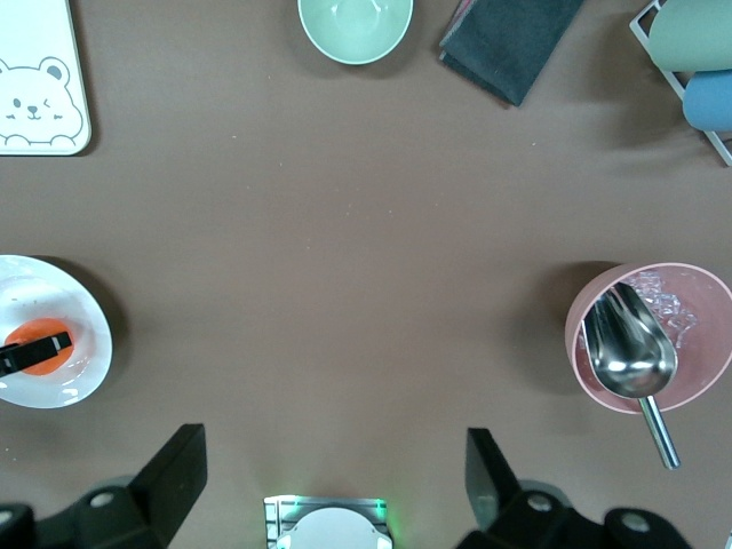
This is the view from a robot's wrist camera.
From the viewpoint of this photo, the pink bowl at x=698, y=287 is 0.539 metres away.
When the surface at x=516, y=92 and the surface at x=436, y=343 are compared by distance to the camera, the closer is the surface at x=516, y=92.
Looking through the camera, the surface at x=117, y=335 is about 0.629 metres away.
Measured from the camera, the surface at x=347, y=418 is 0.666 metres away.
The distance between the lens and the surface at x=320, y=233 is 0.585 metres.
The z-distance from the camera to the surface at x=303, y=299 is 0.612 metres.
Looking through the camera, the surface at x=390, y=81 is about 0.530 metres away.
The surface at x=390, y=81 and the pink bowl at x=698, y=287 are 0.453 metres apart.
